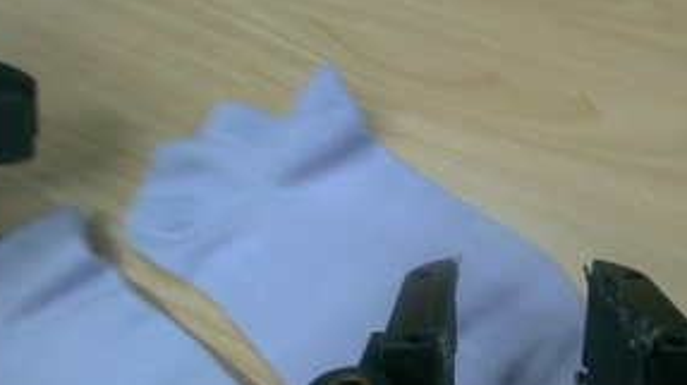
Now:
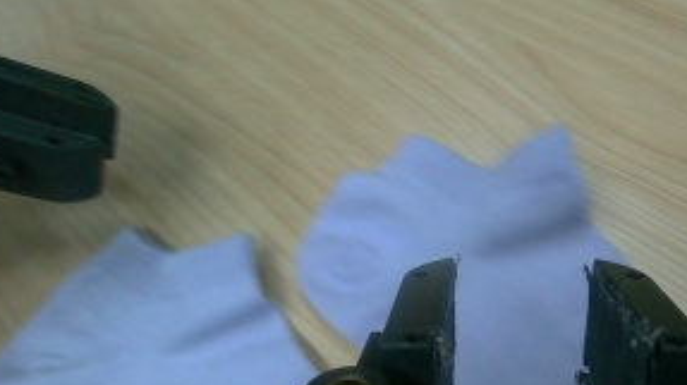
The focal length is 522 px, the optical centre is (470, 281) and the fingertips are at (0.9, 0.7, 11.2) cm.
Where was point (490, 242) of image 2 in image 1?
[290, 174]
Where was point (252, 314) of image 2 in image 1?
[87, 274]
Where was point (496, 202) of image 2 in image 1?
[296, 141]
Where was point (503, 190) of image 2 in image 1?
[301, 131]
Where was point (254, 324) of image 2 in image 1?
[90, 283]
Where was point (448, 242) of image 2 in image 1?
[258, 183]
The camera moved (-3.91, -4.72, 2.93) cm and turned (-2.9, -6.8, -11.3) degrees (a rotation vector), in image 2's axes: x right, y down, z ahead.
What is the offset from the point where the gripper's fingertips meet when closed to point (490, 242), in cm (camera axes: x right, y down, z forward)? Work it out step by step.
In image 1: (290, 174)
Lens distortion: small
Corrected for the turn = (290, 174) rotated by (2.9, 6.8, 11.3) degrees = (381, 123)
Shift in y = 123 - 242 = -119 px
Pixels from centre = 123 - 281 = -158 px
Depth = (focal length · move down - pixels from centre · move ahead) / shift = (522 · (-4.72) - (-158) · 2.93) / (-119) = (-2463.84 - (-462.94)) / (-119) = -2000.9 / (-119) = 16.8 cm
Right of the camera = (x - centre x) · depth / focal length = (490 - 470) · 16.8 / 522 = 0.6 cm
Down from the camera = (y - centre y) · depth / focal length = (242 - 281) · 16.8 / 522 = -1.3 cm
From the fingertips = (right, down, depth) - fingertips = (0.6, -1.3, 16.8) - (0.9, 0.7, 11.2) = (-0.3, -2.0, 5.6) cm
Between the fingers? no
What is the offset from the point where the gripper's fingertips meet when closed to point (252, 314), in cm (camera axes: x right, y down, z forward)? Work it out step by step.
In image 1: (87, 274)
Lens distortion: small
Corrected for the turn = (87, 274) rotated by (2.9, 6.8, 11.3) degrees = (183, 185)
Shift in y = 185 - 314 = -129 px
Pixels from centre = 185 - 281 = -96 px
Depth = (focal length · move down - pixels from centre · move ahead) / shift = (522 · (-4.72) - (-96) · 2.93) / (-129) = (-2463.84 - (-281.28)) / (-129) = -2182.56 / (-129) = 16.9 cm
Right of the camera = (x - centre x) · depth / focal length = (252 - 470) · 16.9 / 522 = -7.1 cm
Down from the camera = (y - centre y) · depth / focal length = (314 - 281) · 16.9 / 522 = 1.1 cm
From the fingertips = (right, down, depth) - fingertips = (-7.1, 1.1, 16.9) - (0.9, 0.7, 11.2) = (-8.0, 0.4, 5.7) cm
Between the fingers? no
